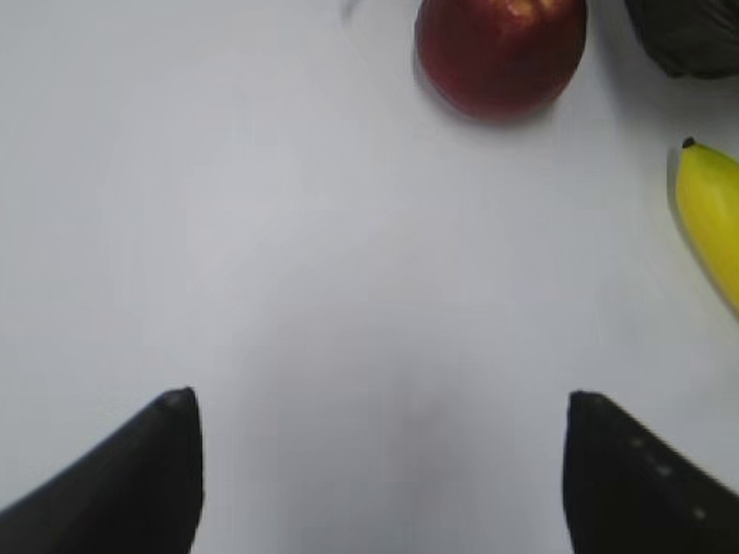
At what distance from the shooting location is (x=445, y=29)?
0.959 feet

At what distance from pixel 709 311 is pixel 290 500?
0.22m

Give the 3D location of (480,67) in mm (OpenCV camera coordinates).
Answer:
(46, -88, 288)

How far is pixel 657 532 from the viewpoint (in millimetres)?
85

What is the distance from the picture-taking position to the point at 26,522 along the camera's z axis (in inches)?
3.14

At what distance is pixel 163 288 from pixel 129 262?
1.9 centimetres

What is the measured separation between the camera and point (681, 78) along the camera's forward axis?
13.54 inches

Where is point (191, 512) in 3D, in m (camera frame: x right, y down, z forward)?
(-0.029, 0.038, 0.115)

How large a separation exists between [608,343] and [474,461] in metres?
0.09

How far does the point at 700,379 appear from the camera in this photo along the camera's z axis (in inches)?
13.18

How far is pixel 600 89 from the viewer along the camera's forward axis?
1.119 feet

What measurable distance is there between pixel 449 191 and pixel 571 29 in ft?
0.30

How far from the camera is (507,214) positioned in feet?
1.09

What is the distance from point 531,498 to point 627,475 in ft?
0.81

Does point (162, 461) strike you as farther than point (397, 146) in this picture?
No

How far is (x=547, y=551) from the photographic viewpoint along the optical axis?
32.2 cm

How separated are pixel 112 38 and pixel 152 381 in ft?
0.52

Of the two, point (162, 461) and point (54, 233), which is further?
point (54, 233)

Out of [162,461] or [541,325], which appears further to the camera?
[541,325]

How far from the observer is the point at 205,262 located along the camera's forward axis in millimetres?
317

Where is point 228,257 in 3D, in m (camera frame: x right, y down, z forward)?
(-0.065, -0.009, 0.318)
